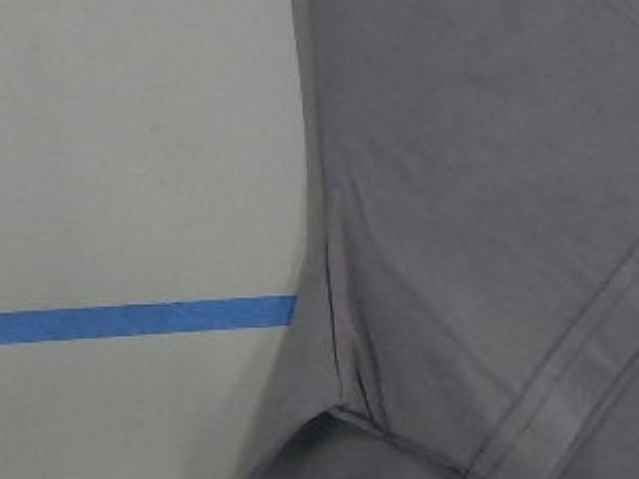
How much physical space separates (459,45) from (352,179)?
6.6 centimetres

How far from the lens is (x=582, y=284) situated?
33.1 centimetres

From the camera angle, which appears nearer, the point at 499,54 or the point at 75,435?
the point at 75,435

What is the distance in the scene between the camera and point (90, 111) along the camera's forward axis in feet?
1.134

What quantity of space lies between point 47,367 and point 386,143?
134 mm

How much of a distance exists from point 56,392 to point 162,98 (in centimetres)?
10.5

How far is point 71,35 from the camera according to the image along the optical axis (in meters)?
0.354

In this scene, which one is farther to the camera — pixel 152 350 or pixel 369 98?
pixel 369 98

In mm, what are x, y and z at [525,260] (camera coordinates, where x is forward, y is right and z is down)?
(333, 70, 7)

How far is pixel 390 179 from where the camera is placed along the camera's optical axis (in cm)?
34.2

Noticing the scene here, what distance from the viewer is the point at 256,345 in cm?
32.4

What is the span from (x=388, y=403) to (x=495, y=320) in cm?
4.6

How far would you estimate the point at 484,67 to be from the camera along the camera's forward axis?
356mm

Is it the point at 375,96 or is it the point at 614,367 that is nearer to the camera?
the point at 614,367

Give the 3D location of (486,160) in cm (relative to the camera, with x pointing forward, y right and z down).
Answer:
(34.4, 5.9, -2.8)

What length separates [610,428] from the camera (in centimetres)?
31.8

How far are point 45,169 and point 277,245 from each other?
8.1cm

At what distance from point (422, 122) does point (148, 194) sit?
9.8 cm

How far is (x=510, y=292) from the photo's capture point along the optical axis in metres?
0.329

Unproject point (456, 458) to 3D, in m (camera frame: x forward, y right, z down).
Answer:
(0.313, 0.044, 0.070)

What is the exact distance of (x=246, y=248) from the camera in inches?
13.14
